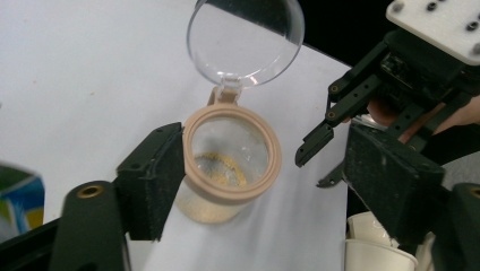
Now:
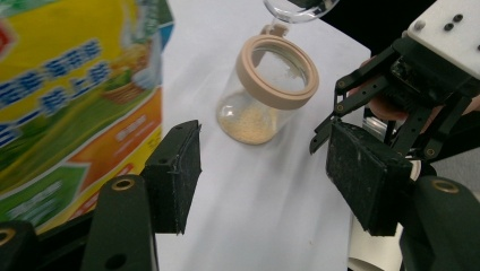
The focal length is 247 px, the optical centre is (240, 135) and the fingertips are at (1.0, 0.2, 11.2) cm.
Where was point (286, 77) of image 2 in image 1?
[247, 153]
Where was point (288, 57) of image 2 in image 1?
[245, 126]
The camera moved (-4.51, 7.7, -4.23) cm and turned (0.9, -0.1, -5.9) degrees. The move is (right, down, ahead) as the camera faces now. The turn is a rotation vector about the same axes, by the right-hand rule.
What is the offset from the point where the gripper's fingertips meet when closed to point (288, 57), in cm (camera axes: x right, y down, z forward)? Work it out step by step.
In image 1: (245, 126)
Lens distortion: small
Corrected for the turn = (245, 126) rotated by (-0.9, 0.1, 5.9) degrees = (246, 130)
Parallax in y = 130 - 57 = 73 px
Pixels from centre = 130 - 135 = -5 px
Depth = (focal length * move down - pixels from centre * move ahead) / parallax = (247 * 7.7 - (-5) * (-4.23)) / 73 = (1901.9 - 21.15) / 73 = 1880.75 / 73 = 25.8 cm
Right of the camera: about 5.0 cm
Down from the camera: about -8.3 cm
From the fingertips = (right, down, depth) - fingertips = (5.0, -8.3, 25.8) - (1.0, 0.2, 11.2) = (4.0, -8.5, 14.6) cm
Between the fingers? no
